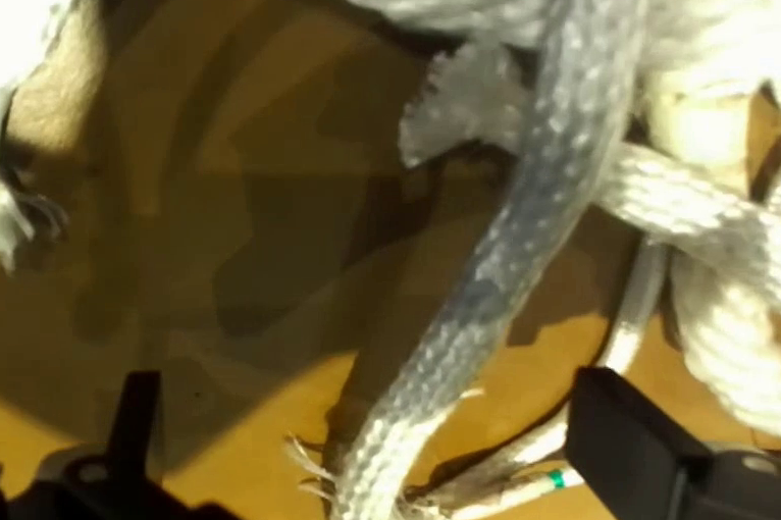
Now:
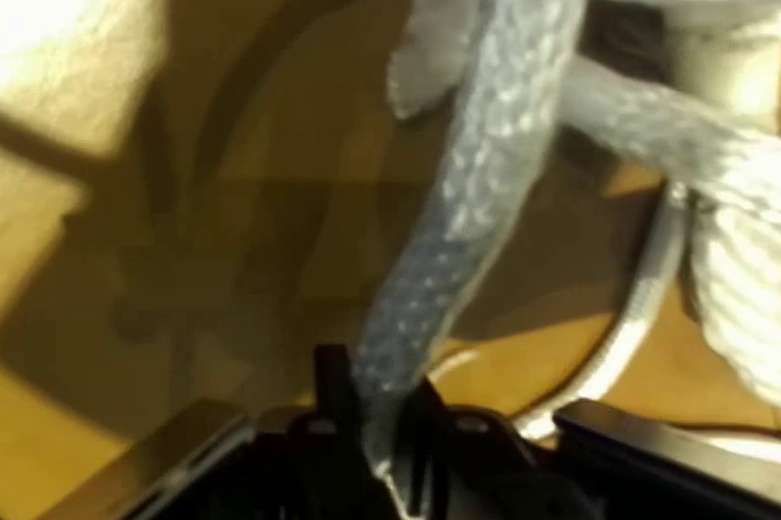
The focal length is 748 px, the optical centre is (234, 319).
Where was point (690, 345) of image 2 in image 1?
[673, 373]
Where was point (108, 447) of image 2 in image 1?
hidden
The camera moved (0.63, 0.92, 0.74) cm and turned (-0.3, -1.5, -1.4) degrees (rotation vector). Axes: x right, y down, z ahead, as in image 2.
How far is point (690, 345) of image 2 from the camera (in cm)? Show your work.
In image 1: (673, 373)
Lens distortion: small
Without the rotation = (673, 373) rotated by (0.3, 1.5, 1.4) degrees = (698, 381)
Shift in y = 381 − 345 = 36 px
Pixels from centre = 381 − 319 = 62 px
Depth = (focal length × move down − pixels from centre × move ahead) / shift = (748 × 0.92 − 62 × 0.74) / 36 = (688.16 − 45.88) / 36 = 642.28 / 36 = 17.8 cm
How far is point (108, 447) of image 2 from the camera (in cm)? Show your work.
In image 1: hidden, so can't triangulate
Depth by eye ≈ 20.4 cm
